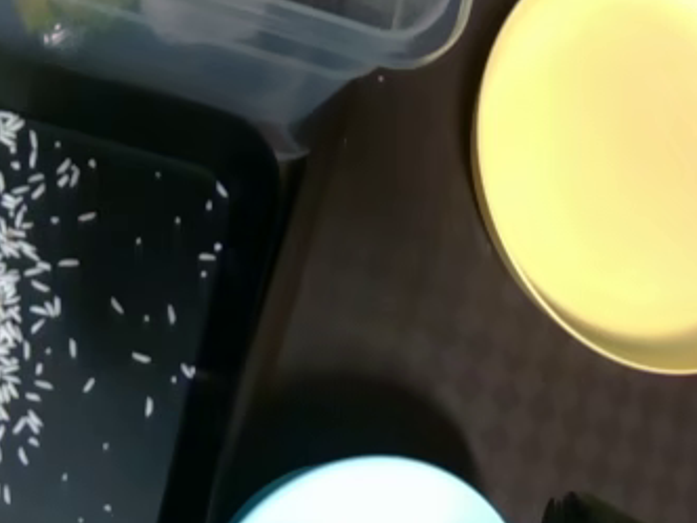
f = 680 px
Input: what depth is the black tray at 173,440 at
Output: About 9.6 in from the camera.
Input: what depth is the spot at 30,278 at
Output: About 9.1 in from the camera.
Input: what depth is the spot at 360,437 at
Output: About 10.6 in from the camera.
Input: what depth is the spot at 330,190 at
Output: About 10.8 in from the camera.
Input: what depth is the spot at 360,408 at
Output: About 10.6 in from the camera.
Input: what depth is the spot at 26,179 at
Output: About 9.2 in from the camera.
